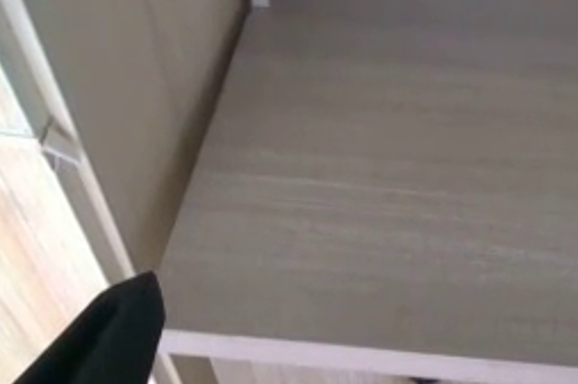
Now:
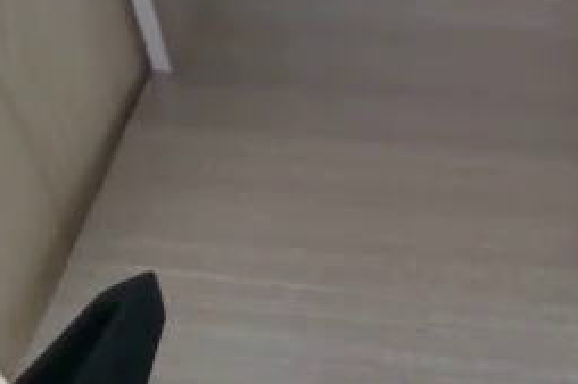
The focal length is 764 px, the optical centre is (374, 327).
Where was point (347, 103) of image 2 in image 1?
[437, 35]
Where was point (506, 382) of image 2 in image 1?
out of view
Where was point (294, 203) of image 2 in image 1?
[397, 122]
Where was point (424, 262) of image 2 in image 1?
[523, 173]
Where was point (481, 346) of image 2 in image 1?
out of view
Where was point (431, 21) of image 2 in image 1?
out of view
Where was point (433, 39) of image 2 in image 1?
out of view
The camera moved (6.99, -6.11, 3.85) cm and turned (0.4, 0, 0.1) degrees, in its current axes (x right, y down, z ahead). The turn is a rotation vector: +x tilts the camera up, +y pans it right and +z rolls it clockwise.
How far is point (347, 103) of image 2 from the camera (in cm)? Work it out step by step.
Same point in image 1: (437, 35)
Lens distortion: small
With the camera's turn undone = (437, 35) rotated by (-0.4, 0, -0.1) degrees = (436, 41)
Parallax in x = 436 − 347 = 89 px
Pixels from centre = 436 − 374 = 62 px
Depth = (focal length × move right − pixels from centre × move ahead) / parallax = (764 × 6.99 − 62 × 3.85) / 89 = (5340.36 − 238.7) / 89 = 5101.66 / 89 = 57.3 cm
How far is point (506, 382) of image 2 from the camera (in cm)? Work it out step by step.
Same point in image 1: out of view, so can't triangulate
Estimated depth ≈ 43.2 cm
